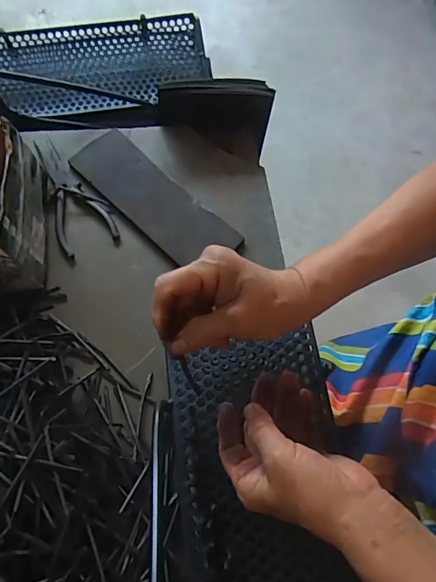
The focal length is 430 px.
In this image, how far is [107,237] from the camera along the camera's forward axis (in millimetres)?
549

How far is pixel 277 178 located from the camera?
1287 millimetres

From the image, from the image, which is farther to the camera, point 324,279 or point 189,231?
point 189,231

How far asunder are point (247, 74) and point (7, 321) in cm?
135.3

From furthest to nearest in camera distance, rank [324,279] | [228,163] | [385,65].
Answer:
1. [385,65]
2. [228,163]
3. [324,279]

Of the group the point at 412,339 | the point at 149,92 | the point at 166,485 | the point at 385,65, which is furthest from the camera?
the point at 385,65

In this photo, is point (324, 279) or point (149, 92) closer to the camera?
point (324, 279)

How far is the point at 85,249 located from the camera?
54.2 cm

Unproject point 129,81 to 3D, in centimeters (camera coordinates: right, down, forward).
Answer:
(-14.3, -33.9, 72.4)

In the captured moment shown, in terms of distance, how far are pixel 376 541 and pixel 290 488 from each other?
2.37 inches

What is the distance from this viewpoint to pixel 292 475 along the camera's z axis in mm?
286

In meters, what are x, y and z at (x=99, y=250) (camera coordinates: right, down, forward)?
(-0.147, -0.049, 0.544)

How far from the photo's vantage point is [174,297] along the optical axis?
0.310 m

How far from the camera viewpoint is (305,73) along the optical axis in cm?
149.4

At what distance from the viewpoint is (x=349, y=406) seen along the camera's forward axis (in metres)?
0.449

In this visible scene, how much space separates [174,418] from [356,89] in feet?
4.702

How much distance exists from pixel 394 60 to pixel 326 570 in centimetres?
166.8

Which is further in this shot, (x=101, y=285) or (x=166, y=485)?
(x=101, y=285)

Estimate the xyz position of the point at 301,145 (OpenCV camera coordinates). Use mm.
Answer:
(262, -448, 1353)

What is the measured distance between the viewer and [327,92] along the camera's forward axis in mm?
1465

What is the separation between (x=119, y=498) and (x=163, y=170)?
0.404 meters

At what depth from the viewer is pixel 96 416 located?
46.0cm

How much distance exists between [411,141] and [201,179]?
1009 mm
